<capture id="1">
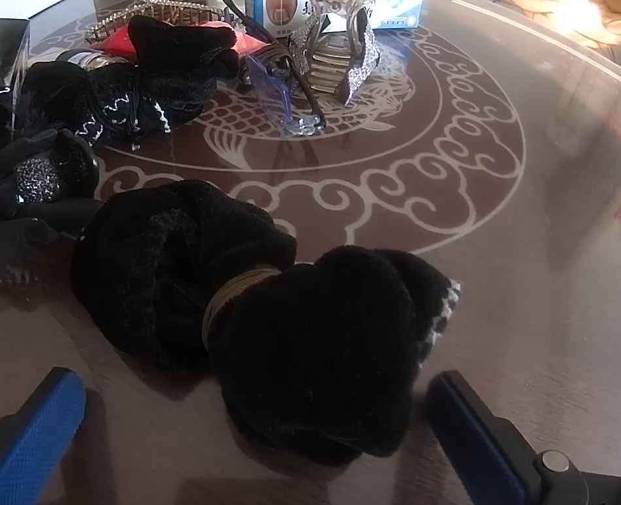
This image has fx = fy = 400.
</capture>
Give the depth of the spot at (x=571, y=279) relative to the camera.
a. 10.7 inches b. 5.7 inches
b
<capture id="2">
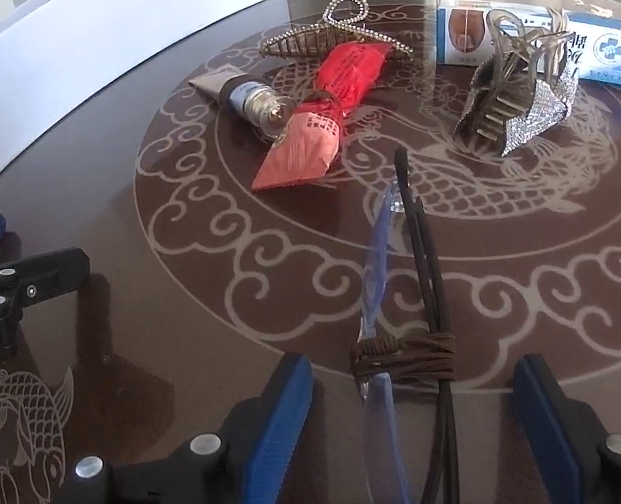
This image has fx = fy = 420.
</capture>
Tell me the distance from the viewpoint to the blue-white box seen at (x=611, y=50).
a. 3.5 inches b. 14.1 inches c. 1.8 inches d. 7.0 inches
d
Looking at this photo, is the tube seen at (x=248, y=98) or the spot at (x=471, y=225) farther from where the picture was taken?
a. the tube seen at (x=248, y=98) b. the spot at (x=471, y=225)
a
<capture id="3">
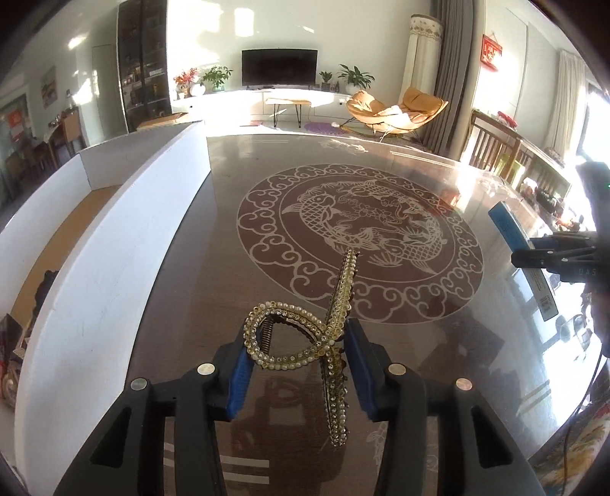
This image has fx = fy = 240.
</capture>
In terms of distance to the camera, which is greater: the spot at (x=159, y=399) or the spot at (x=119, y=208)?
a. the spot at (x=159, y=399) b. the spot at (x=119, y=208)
b
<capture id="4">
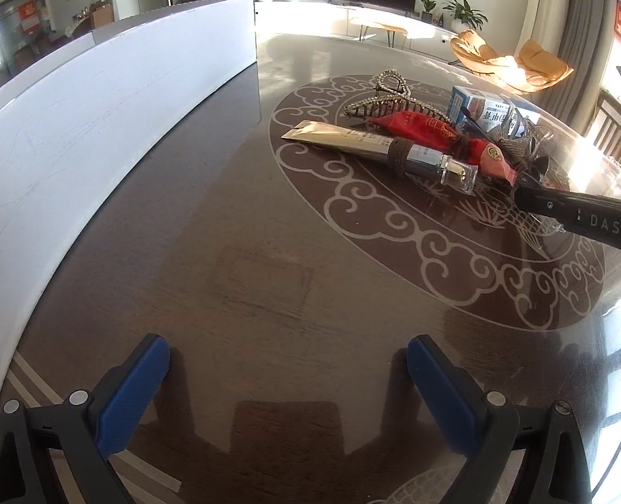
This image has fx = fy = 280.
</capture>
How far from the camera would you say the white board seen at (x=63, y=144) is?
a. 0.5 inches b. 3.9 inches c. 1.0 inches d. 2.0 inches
b
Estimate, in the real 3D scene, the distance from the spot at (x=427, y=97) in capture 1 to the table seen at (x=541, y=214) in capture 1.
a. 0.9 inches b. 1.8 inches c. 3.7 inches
c
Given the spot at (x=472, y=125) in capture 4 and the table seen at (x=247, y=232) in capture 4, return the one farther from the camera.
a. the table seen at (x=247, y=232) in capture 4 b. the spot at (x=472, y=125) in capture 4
b
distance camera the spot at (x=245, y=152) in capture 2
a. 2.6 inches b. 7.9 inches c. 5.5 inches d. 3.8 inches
b
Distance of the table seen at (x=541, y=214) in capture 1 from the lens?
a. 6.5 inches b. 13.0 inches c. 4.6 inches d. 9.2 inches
a
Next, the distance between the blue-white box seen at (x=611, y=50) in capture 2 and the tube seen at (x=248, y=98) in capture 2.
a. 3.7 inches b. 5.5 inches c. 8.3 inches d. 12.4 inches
c
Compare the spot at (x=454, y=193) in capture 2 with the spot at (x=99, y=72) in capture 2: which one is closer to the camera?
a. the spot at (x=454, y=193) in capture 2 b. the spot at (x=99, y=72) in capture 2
a
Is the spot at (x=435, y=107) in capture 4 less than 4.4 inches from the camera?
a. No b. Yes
a
